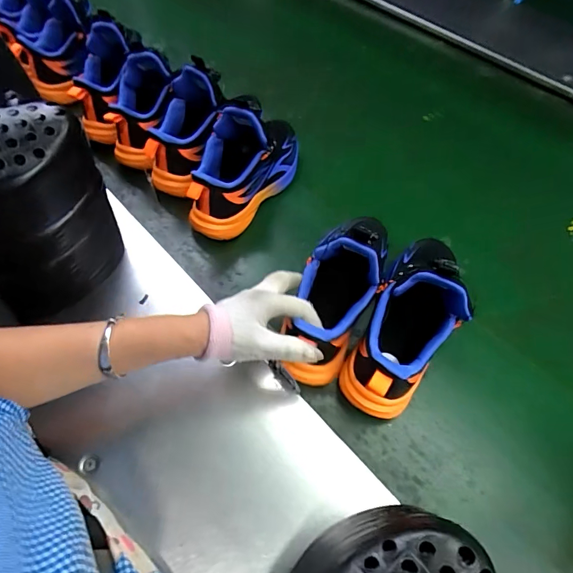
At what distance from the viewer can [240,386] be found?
45.0 centimetres

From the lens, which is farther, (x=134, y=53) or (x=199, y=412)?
(x=134, y=53)

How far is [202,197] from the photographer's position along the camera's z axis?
515 millimetres

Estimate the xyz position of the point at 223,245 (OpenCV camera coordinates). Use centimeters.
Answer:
(-9.3, -6.0, 58.0)

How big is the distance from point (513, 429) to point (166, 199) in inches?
20.96

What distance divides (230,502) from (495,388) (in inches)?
12.85

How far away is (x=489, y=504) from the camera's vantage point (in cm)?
42.7

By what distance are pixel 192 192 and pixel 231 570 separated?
393mm

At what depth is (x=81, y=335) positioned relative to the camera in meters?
0.340

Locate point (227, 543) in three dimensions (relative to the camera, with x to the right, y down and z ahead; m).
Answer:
(-0.056, 0.237, 0.377)

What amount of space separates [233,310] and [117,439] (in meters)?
0.184

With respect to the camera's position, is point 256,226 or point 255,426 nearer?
point 255,426

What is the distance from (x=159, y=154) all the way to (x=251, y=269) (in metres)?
0.207

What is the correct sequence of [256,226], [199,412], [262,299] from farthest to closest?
1. [256,226]
2. [199,412]
3. [262,299]

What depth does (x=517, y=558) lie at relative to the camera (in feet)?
1.324

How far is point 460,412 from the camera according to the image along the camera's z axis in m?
0.479

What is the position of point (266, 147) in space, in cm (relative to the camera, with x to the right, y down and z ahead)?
(-2.8, -18.3, 52.7)

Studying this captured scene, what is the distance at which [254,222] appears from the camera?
595 millimetres

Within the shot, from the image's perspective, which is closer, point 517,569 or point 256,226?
point 517,569

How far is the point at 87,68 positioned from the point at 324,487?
729 millimetres

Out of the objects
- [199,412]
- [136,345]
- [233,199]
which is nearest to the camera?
[136,345]

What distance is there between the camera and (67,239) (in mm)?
432

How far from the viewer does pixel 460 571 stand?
0.269m
